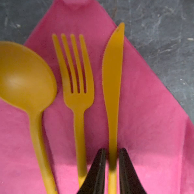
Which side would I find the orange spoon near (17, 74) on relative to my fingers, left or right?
Pretty sure it's left.
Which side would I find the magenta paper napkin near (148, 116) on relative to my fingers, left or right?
Pretty sure it's right.
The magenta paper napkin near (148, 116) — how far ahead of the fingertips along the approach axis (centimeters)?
1.0 cm forward.
